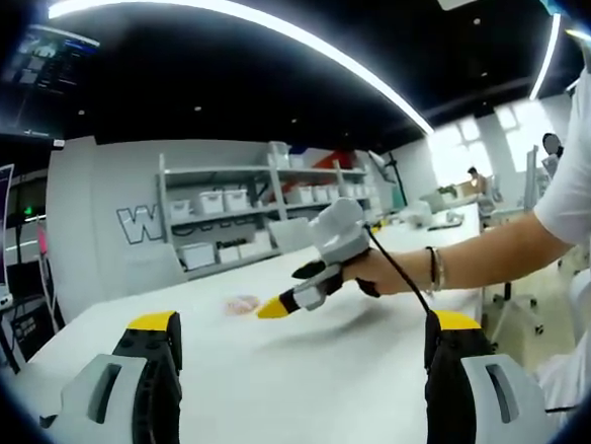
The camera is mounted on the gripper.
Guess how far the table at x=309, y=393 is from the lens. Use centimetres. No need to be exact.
14 cm
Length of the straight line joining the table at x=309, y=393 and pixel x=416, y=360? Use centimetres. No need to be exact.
10 cm
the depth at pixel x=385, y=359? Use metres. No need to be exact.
0.16 m
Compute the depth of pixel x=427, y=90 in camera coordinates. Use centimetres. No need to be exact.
313 cm
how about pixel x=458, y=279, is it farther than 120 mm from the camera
yes
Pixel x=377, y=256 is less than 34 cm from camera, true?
yes
